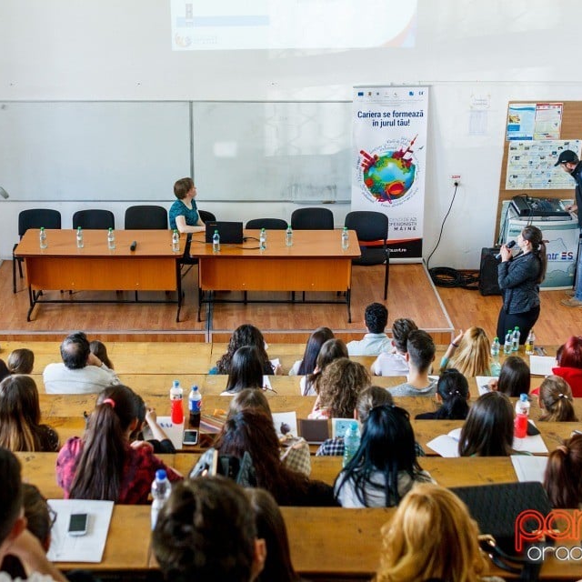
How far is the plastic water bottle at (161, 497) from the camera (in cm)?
321.5
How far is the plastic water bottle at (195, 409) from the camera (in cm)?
447.3
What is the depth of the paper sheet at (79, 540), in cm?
303.9
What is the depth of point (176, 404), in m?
4.414
